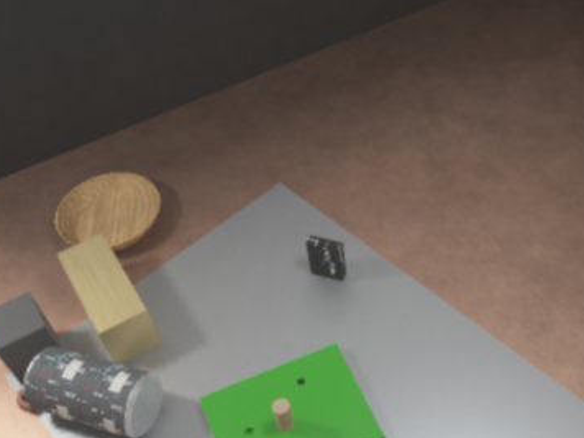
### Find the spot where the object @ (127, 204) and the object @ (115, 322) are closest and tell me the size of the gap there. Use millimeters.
9mm.

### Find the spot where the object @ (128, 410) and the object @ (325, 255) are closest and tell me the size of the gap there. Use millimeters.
212mm.

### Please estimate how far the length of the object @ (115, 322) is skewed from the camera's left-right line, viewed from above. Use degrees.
61 deg.

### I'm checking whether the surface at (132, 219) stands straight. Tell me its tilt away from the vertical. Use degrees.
90 deg.

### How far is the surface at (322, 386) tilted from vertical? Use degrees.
90 deg.

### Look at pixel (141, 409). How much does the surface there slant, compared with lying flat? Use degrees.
89 deg.

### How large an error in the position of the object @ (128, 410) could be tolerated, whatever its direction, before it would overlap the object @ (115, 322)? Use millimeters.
16mm.

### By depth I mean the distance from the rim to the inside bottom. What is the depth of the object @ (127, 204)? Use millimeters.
24mm.

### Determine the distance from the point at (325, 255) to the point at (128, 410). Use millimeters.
268mm.

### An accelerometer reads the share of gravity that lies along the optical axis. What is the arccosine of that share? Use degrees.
44 deg.

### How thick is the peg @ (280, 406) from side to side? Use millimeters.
17mm.

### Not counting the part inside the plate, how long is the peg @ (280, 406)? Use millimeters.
38mm.

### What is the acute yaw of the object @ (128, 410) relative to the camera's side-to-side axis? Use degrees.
21 deg.

